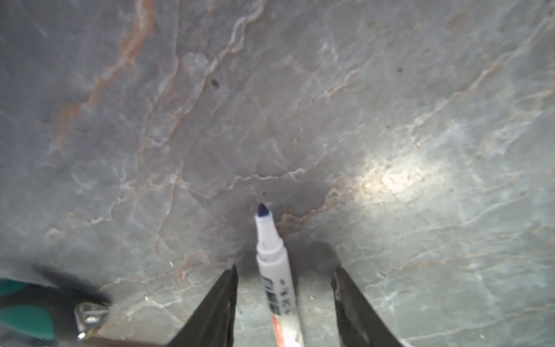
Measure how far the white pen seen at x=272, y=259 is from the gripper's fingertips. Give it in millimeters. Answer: 18 mm
